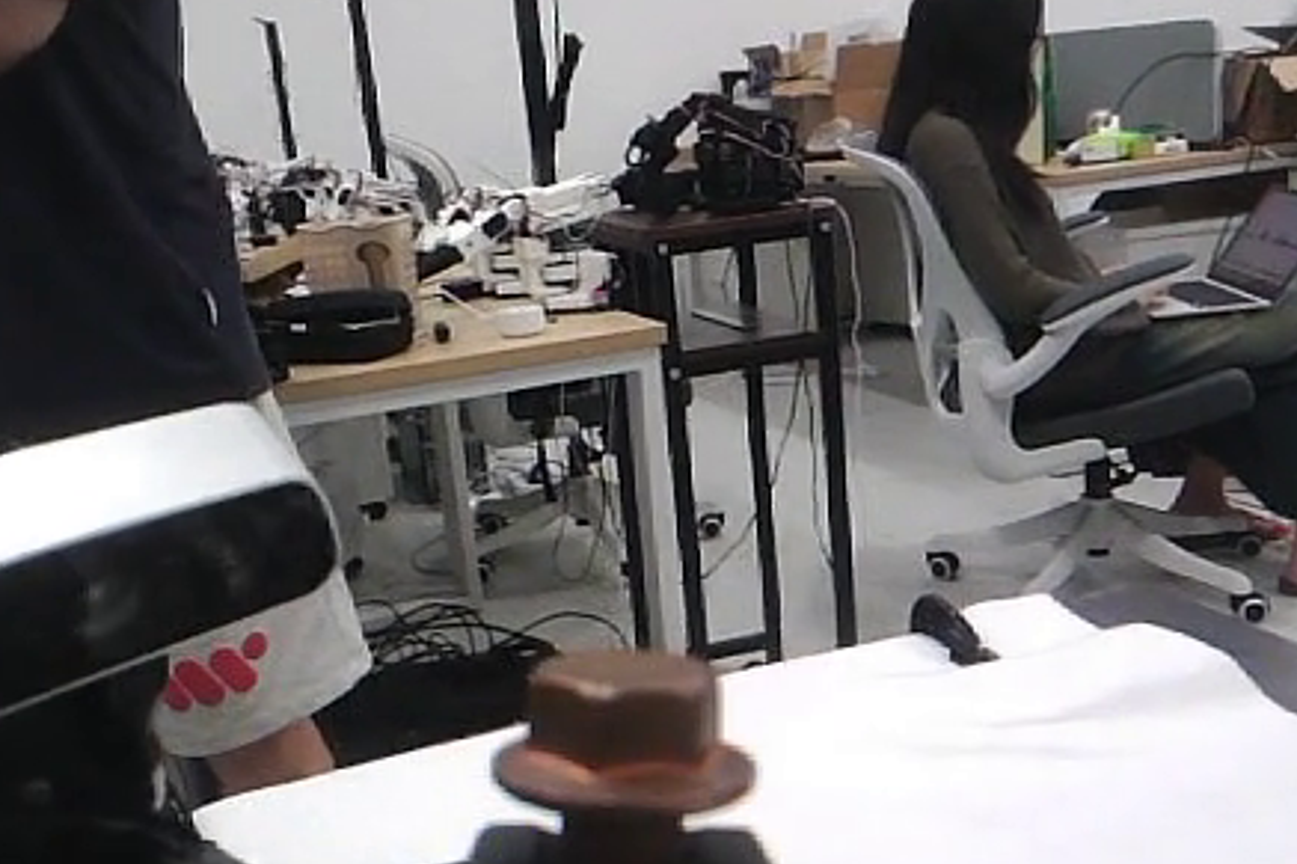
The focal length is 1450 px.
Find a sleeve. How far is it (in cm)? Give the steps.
Pixel: (948, 158)
Edge pixels: (917, 128), (1042, 312)
Apparent size = sqrt((1042 - 917)**2 + (312 - 128)**2) = 222 px
Real size ~ 39.3 cm
Distance = focal length * real size / apparent size = 1450 * 39.3 / 222 = 256.7 cm
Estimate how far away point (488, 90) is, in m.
4.134
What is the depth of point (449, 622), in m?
2.766
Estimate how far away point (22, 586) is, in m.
0.179
